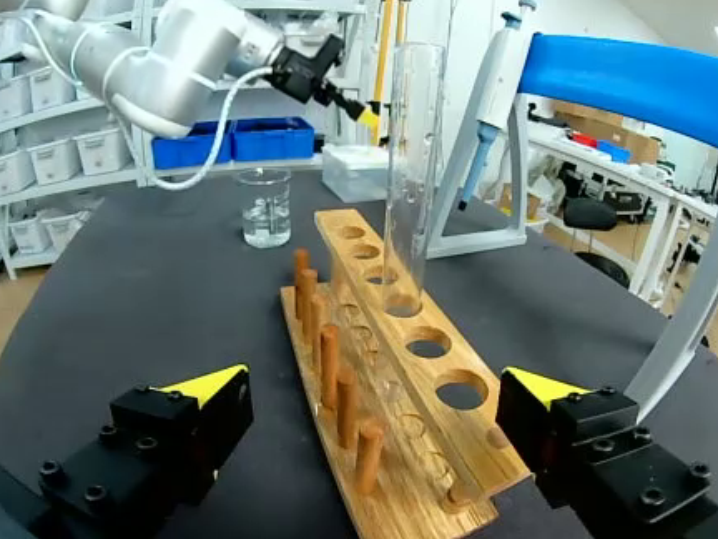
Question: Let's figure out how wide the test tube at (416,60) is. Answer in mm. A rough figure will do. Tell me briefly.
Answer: 20 millimeters

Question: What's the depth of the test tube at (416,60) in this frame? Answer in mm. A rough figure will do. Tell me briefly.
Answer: I'd say 122 millimeters.

